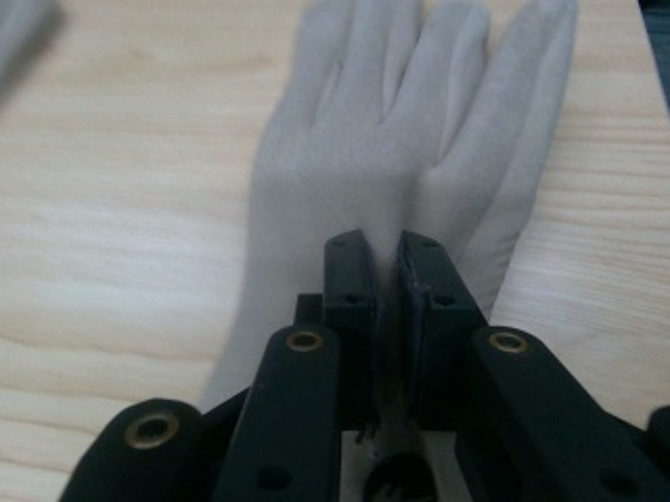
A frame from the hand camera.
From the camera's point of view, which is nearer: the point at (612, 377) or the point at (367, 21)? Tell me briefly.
The point at (612, 377).
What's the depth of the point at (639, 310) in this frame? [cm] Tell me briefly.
Around 12.2 cm.
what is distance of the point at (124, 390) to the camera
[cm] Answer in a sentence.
The camera is 11.9 cm from the point at (124, 390).
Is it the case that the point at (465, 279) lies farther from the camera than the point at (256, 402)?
yes
